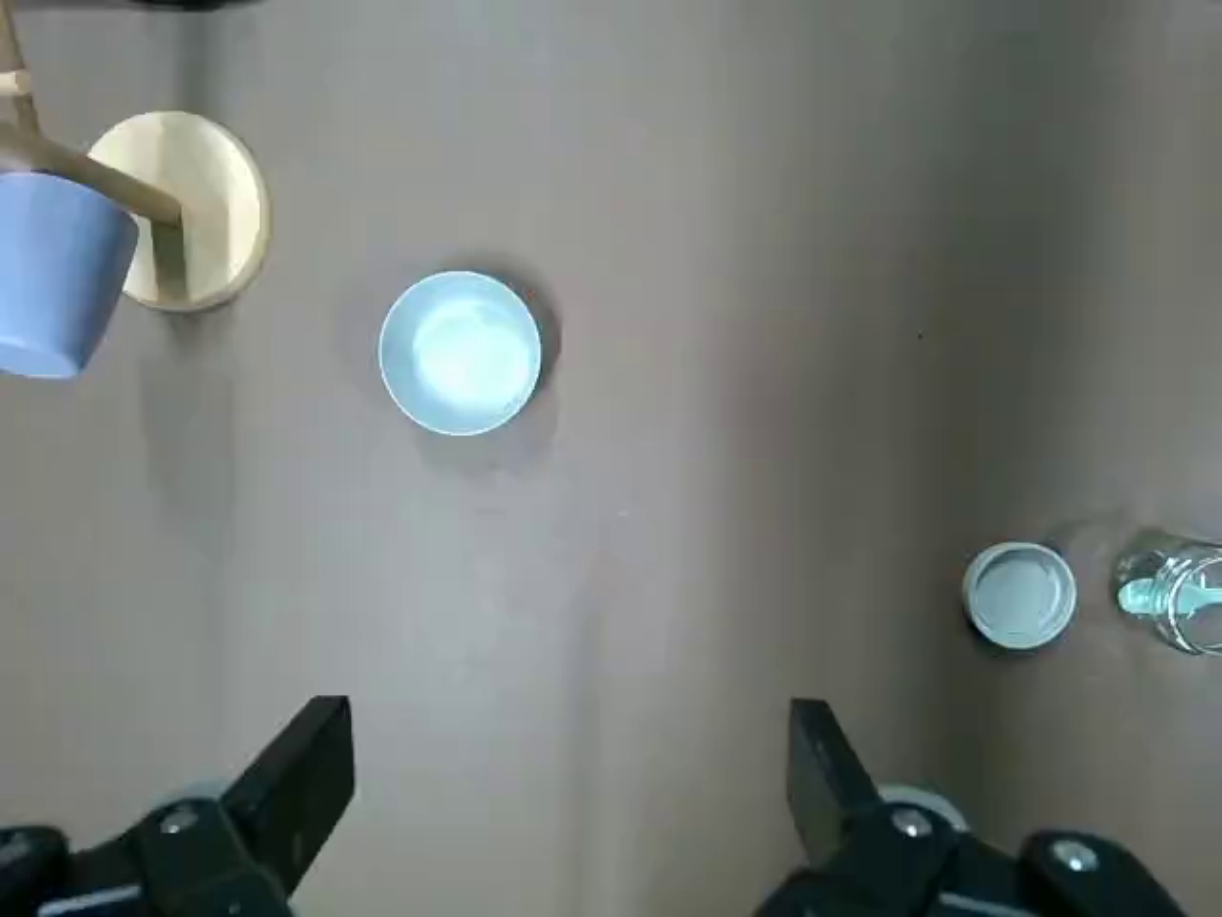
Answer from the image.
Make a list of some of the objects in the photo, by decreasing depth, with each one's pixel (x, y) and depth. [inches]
- small white bowl: [1016, 595]; 23.2 in
- light blue spoon: [1138, 598]; 22.9 in
- light blue bowl: [461, 354]; 22.9 in
- clear glass jar: [1171, 581]; 22.0 in
- blue mug: [67, 251]; 17.0 in

